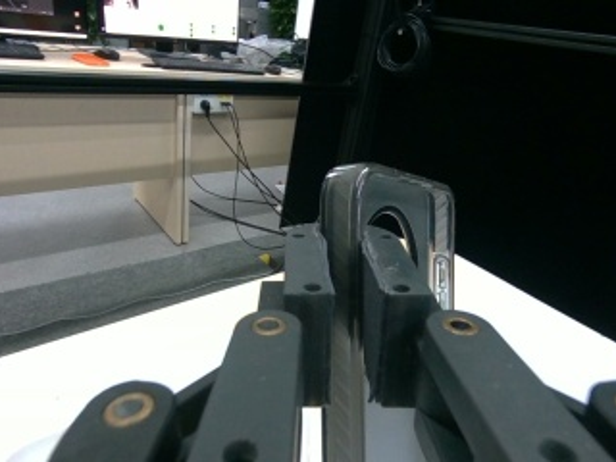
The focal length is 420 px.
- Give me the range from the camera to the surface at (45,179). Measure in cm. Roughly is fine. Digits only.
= 143
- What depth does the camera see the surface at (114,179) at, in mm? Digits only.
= 1568
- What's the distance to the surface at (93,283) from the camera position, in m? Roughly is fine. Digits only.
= 1.55
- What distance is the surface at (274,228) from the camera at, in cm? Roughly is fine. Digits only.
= 209
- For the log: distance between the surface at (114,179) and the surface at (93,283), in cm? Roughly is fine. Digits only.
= 40
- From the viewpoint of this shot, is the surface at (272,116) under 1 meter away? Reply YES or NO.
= NO
